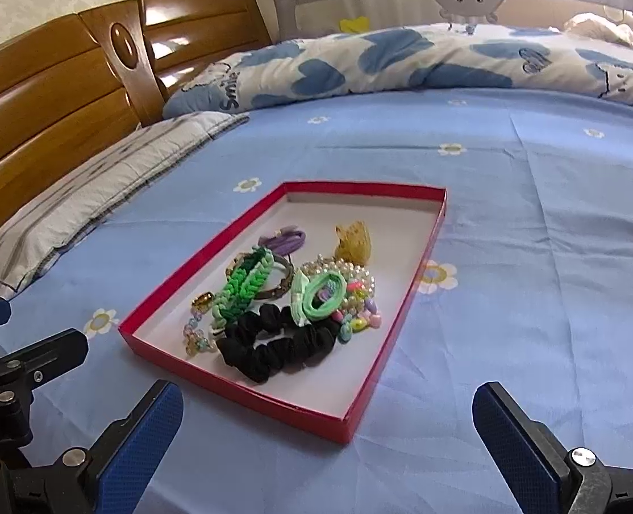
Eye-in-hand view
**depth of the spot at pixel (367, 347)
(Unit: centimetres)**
23.6

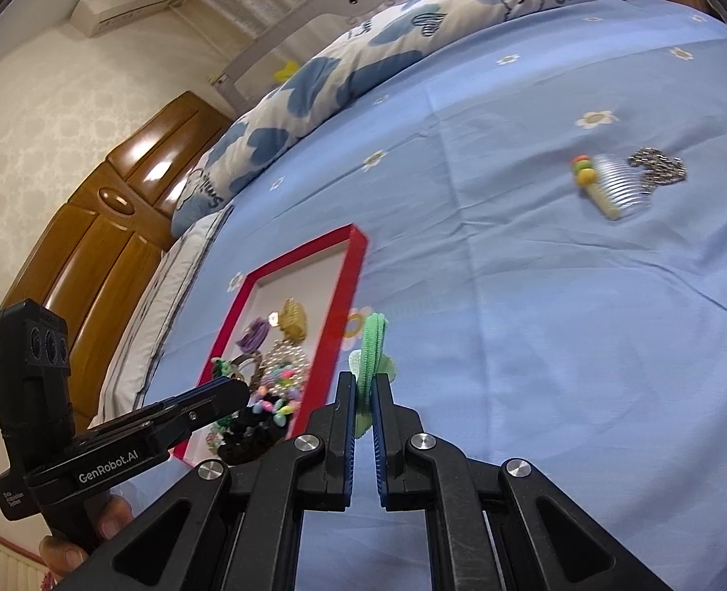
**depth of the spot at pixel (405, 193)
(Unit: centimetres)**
35.3

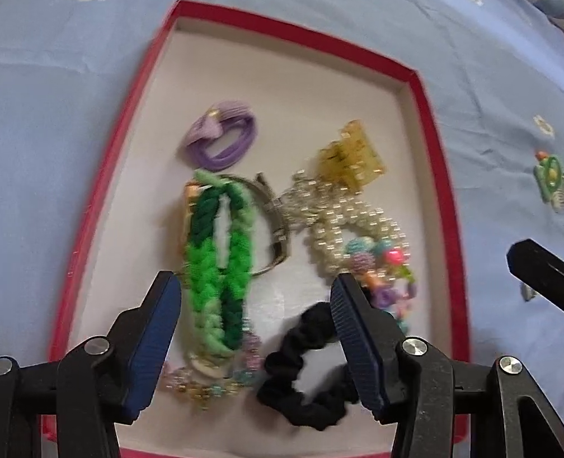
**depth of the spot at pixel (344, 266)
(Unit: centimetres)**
19.0

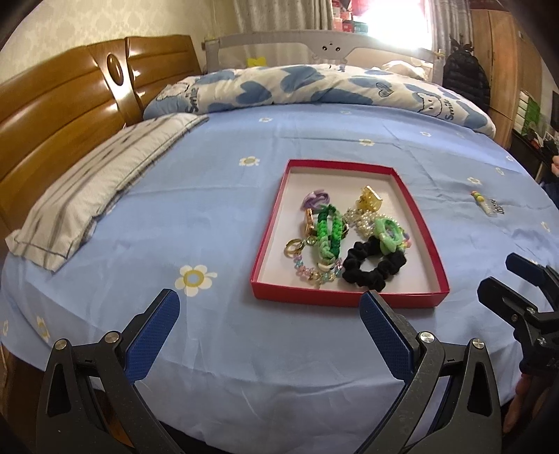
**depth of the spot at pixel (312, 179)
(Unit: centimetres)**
38.7

